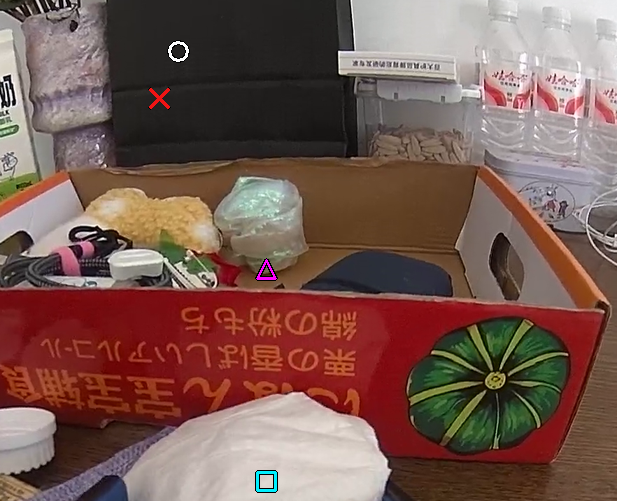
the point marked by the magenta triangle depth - 34.6 cm.
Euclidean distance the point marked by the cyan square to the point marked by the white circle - 49.2 cm.
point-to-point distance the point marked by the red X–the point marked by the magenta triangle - 28.7 cm.
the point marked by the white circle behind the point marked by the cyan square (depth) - 39.5 cm.
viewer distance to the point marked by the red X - 52.9 cm.
